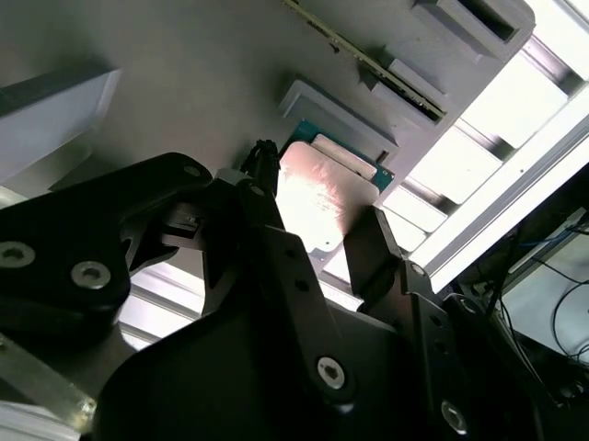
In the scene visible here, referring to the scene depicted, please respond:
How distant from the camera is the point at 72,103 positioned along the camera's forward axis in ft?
0.46

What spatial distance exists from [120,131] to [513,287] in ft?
4.23

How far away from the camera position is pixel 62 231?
0.235 ft

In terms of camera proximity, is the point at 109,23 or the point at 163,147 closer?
the point at 109,23

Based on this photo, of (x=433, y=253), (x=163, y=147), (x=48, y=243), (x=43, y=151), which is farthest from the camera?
(x=433, y=253)

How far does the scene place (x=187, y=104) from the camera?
0.17 meters

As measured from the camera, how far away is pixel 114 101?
0.17m

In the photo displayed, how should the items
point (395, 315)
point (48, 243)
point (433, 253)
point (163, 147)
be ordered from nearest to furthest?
point (48, 243)
point (395, 315)
point (163, 147)
point (433, 253)

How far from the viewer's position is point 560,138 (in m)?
0.18

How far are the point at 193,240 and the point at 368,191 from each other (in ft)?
0.24

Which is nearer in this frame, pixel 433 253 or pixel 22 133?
pixel 22 133

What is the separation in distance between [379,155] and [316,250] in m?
0.05

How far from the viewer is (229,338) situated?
0.07m

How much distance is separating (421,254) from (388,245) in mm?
99

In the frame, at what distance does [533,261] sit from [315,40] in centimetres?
121.4

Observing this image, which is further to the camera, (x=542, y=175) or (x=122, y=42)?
(x=542, y=175)

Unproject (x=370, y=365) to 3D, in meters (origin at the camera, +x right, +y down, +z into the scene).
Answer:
(0.017, 0.032, 0.078)

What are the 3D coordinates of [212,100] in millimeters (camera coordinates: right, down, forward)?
(-38, -54, 168)

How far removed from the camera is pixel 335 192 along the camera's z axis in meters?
0.15

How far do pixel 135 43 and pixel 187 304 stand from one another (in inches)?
6.46

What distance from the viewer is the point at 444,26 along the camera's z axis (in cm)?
14.7

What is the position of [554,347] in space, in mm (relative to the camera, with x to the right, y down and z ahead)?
(966, 482, 1333)

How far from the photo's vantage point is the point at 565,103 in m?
0.17
